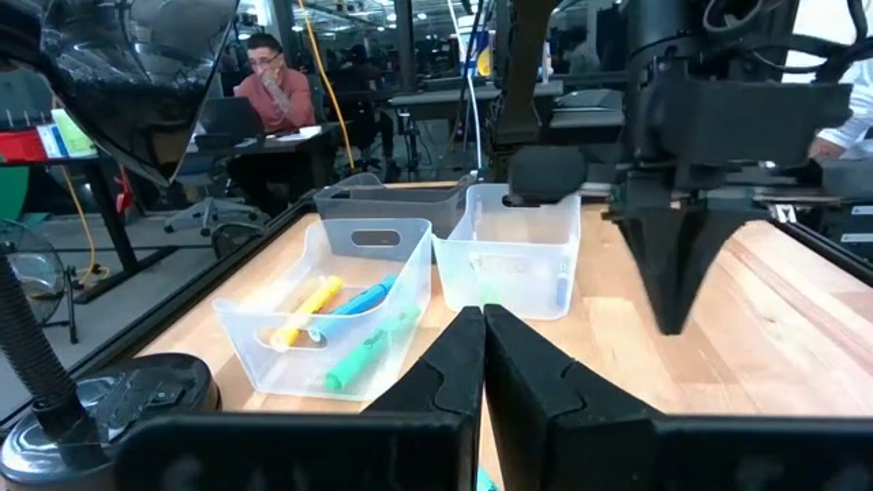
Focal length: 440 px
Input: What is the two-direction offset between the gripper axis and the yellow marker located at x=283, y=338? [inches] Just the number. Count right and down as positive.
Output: (-4.9, 4.5)
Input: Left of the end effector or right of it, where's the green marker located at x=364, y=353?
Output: left
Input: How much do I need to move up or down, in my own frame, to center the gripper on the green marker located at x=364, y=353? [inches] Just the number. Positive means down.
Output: 4.9
